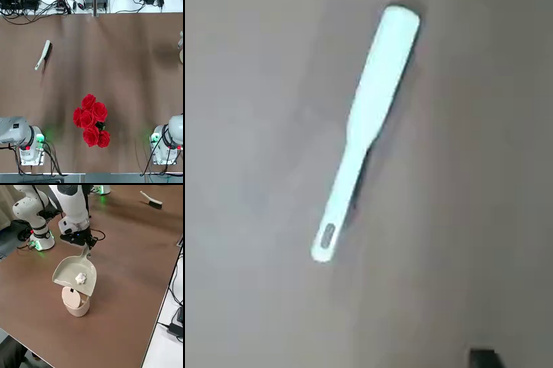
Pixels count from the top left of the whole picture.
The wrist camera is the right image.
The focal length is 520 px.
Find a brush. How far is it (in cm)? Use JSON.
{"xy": [360, 128], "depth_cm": 54.9}
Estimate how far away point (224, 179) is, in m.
0.616
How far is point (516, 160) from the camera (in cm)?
60.5
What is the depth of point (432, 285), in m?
0.642
